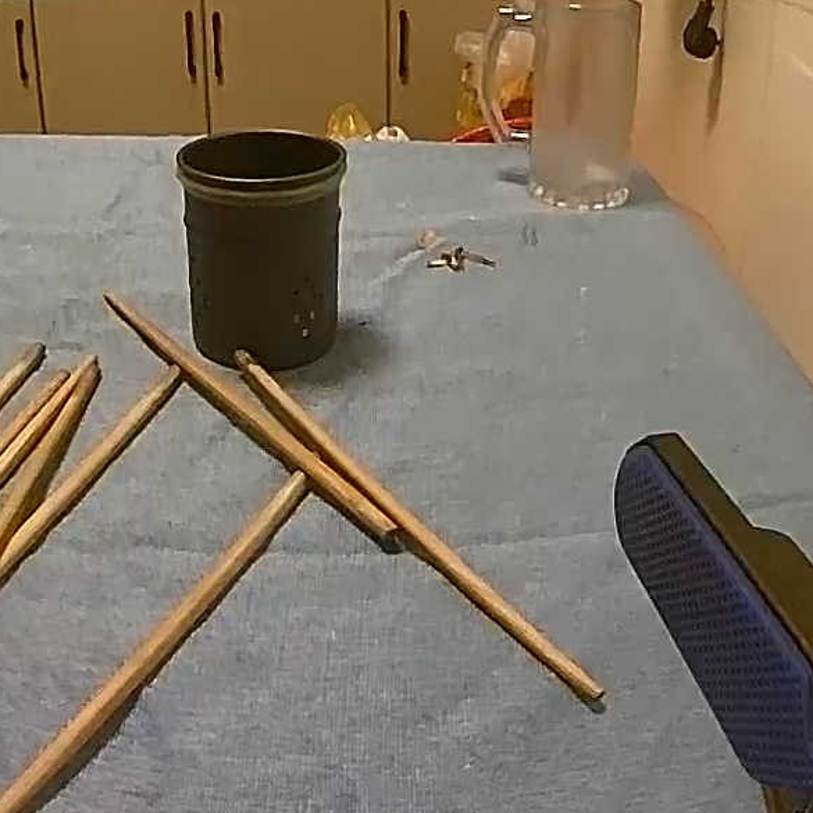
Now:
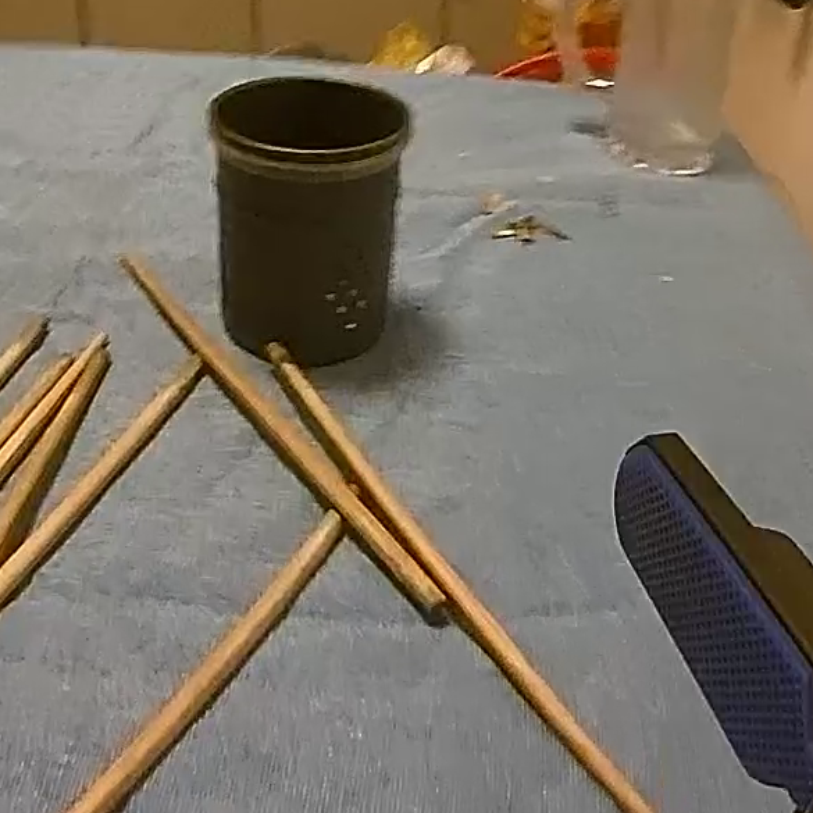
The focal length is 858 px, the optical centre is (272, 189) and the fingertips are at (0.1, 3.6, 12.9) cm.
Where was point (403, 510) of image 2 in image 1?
[359, 467]
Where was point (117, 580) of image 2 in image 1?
[121, 535]
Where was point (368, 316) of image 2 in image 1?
[319, 326]
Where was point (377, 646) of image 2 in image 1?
[343, 571]
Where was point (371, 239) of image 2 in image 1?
[318, 261]
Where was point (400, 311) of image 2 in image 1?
[348, 327]
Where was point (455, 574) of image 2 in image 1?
[406, 512]
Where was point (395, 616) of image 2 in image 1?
[357, 548]
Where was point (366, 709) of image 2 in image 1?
[337, 617]
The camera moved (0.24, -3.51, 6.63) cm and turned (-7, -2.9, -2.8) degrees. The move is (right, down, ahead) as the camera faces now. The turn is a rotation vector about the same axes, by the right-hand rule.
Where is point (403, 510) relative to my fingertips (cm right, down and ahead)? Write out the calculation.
In image 1: (359, 467)
Lens distortion: significant, but it mostly cancels in the depth
With the camera's turn undone = (359, 467) rotated by (7, 2.9, 2.8) degrees = (389, 361)
Shift in y = 361 − 510 = -149 px
Pixels from centre = 361 − 189 = 172 px
Depth = (focal length × move down − pixels from centre × move ahead) ÷ shift = (858 × (-3.51) − 172 × 6.63) ÷ (-149) = (-3011.58 − 1140.36) ÷ (-149) = -4151.94 ÷ (-149) = 27.9 cm
Right of the camera ≈ 4.5 cm
Down from the camera ≈ 11.1 cm
Offset = (right, down, depth) − fingertips = (4.5, 11.1, 27.9) − (0.1, 3.6, 12.9) = (4.4, 7.5, 15.0) cm
Between the fingers? no
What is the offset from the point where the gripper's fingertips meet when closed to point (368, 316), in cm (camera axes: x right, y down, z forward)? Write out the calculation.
In image 1: (319, 326)
Lens distortion: small
With the camera's turn undone = (319, 326) rotated by (7, 2.9, 2.8) degrees = (358, 224)
Shift in y = 224 − 316 = -92 px
Pixels from centre = 224 − 189 = 35 px
Depth = (focal length × move down − pixels from centre × move ahead) ÷ shift = (858 × (-3.51) − 35 × 6.63) ÷ (-92) = (-3011.58 − 232.05) ÷ (-92) = -3243.63 ÷ (-92) = 35.3 cm
Right of the camera = (x − centre x) × depth ÷ focal length = (368 − 272) × 35.3 ÷ 858 = 3.9 cm
Down from the camera = (y − centre y) × depth ÷ focal length = (316 − 189) × 35.3 ÷ 858 = 5.2 cm
Offset = (right, down, depth) − fingertips = (3.9, 5.2, 35.3) − (0.1, 3.6, 12.9) = (3.8, 1.6, 22.4) cm
Between the fingers? no
